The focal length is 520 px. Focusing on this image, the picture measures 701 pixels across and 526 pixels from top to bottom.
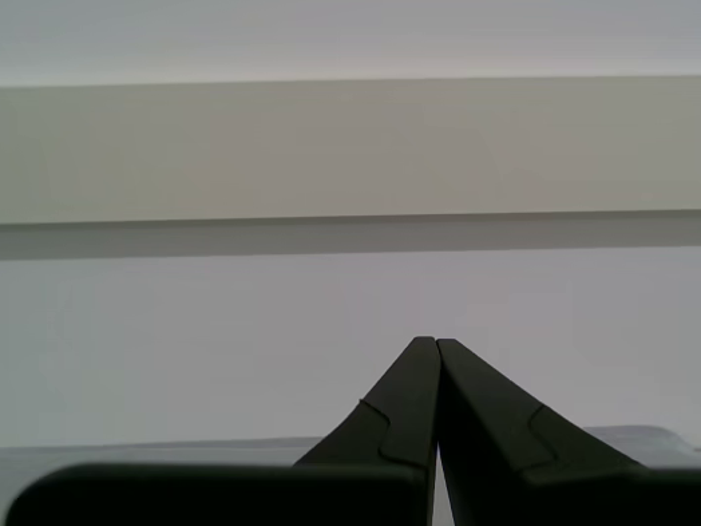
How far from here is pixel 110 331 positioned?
22.63 inches

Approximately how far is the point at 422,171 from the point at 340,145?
75mm

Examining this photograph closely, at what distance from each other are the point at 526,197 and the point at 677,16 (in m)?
0.198

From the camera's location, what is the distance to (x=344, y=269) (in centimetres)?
53.7

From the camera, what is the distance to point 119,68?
471 mm

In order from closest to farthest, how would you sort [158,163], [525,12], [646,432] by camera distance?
[525,12], [158,163], [646,432]

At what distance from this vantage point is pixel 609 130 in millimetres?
434

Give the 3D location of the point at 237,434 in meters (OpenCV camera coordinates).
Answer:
(-0.128, 0.196, 0.605)

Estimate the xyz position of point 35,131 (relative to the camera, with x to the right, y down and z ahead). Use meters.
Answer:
(-0.274, -0.114, 0.473)

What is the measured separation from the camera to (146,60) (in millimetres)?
469

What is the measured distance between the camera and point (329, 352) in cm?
56.6

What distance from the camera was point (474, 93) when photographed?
1.421 feet

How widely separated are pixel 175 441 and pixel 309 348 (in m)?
0.199

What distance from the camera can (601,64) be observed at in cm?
43.8

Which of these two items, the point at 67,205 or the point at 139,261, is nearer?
the point at 67,205

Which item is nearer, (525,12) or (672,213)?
(525,12)

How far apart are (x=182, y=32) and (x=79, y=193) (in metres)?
0.171

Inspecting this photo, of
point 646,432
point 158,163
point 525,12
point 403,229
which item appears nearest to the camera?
point 525,12

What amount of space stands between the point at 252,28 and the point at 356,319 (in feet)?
0.964

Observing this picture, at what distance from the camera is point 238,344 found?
0.570 m

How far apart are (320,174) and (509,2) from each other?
0.218 metres

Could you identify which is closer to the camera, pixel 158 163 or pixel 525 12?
pixel 525 12

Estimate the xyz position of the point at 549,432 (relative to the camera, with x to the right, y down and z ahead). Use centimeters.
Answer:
(2.5, 2.2, 6.4)
